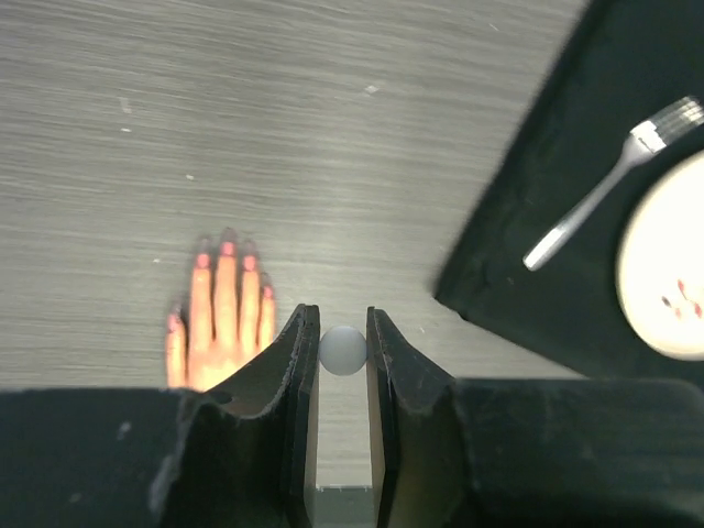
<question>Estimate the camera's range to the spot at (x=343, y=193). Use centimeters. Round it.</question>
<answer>Approximately 36 cm.</answer>
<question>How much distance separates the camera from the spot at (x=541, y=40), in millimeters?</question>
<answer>Maybe 357 mm.</answer>
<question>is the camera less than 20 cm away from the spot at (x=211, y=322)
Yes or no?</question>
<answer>No</answer>
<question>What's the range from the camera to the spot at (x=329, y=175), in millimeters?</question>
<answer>Estimated at 355 mm.</answer>
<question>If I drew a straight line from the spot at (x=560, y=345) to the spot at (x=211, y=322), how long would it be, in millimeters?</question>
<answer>325 mm or so.</answer>
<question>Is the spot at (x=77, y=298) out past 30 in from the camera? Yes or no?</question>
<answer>No</answer>
